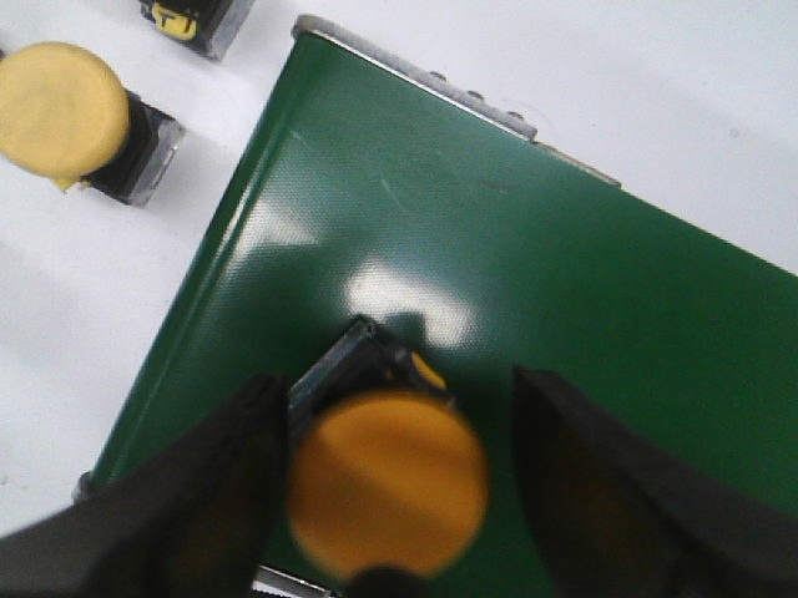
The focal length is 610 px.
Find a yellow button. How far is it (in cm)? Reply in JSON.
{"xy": [65, 121], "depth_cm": 17.2}
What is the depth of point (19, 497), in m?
0.24
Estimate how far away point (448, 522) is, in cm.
12.6
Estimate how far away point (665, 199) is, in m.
0.27
